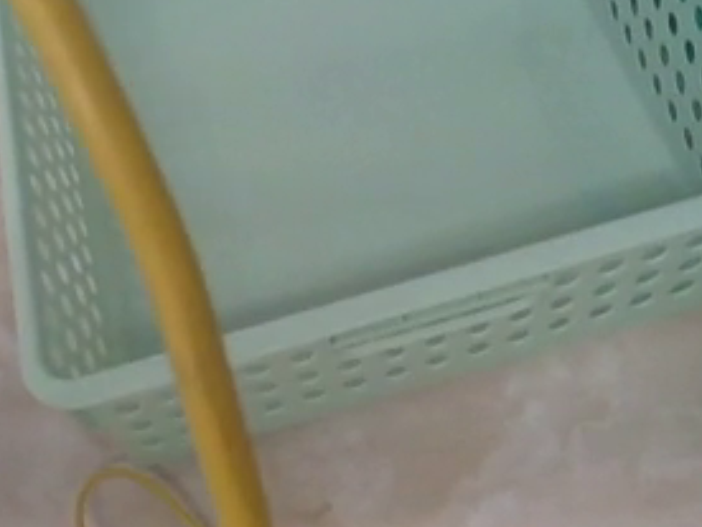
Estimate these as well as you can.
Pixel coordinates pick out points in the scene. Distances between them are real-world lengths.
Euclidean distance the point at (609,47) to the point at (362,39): 4.3 in.
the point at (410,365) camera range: 13.7 in.
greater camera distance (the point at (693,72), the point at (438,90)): The point at (438,90).
